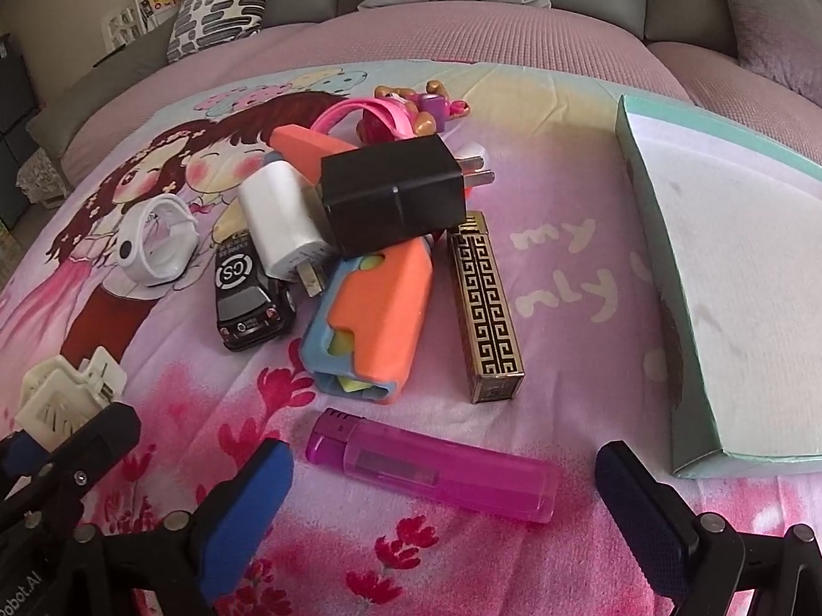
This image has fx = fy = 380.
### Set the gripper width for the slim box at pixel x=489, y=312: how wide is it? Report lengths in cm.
Approx. 1.7 centimetres.

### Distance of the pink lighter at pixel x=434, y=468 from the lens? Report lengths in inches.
Approx. 4.2 inches.

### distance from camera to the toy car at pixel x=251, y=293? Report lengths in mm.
Approx. 130 millimetres.

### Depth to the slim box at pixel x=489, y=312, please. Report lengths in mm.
Approx. 127 millimetres.

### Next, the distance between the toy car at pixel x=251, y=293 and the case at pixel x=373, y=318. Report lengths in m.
Approx. 0.051 metres.

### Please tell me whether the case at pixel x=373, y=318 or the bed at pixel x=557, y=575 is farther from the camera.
The case.

